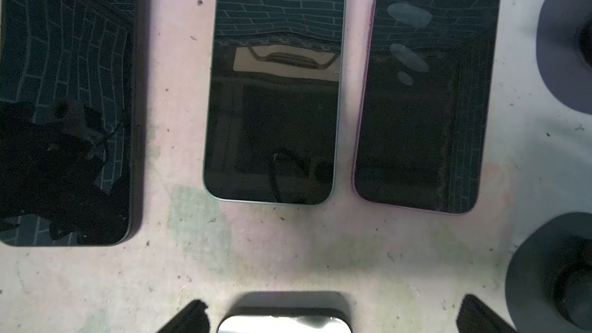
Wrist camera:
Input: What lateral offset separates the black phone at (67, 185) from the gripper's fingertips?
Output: left by 13.8 cm
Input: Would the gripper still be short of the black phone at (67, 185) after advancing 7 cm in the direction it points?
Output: no
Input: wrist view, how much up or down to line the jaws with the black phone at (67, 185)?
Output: up by 1.6 cm
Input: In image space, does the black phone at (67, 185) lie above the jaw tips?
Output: yes
